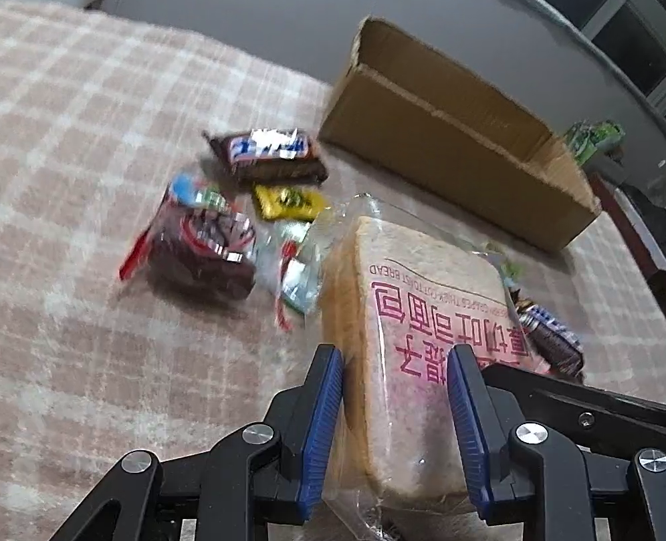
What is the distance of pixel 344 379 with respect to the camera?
0.392ft

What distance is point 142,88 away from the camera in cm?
24.3

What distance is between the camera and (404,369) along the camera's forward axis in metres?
0.116

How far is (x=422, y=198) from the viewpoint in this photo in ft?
1.016

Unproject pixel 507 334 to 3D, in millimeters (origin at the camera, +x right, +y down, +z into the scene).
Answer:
(63, 24, 140)

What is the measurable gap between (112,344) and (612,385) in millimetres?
343

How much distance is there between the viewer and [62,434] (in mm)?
117

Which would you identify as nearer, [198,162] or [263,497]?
[263,497]

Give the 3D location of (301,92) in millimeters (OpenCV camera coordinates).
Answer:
(-31, -150, 328)

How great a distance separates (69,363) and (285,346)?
0.313 feet

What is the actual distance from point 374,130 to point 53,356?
243 mm

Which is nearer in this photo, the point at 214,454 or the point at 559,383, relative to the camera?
the point at 214,454

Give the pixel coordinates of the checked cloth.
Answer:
(3, 208)

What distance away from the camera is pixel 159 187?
0.206 meters

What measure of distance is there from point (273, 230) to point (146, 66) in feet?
0.569

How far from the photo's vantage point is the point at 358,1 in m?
0.633

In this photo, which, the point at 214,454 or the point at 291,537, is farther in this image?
the point at 291,537

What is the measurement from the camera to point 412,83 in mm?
400

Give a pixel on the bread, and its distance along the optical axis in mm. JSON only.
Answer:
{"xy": [424, 341], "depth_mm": 123}
